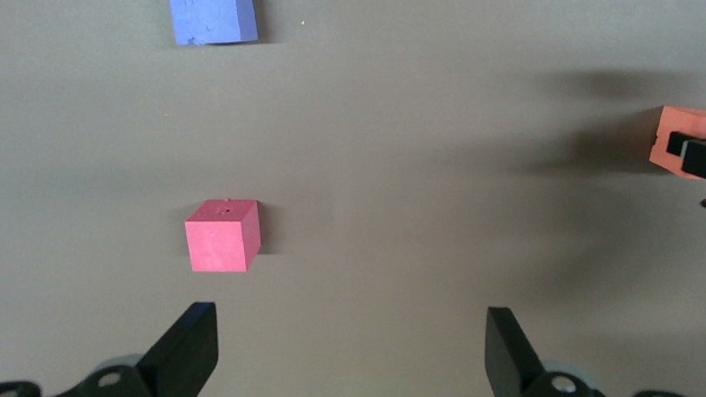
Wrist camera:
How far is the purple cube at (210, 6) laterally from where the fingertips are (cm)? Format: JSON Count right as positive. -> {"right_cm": -14.5}
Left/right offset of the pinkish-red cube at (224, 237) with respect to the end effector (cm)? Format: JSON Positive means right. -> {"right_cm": -15.5}
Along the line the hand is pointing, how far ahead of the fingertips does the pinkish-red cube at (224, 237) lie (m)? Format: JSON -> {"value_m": 0.312}
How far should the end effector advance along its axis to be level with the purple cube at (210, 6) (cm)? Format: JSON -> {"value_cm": 26.5}
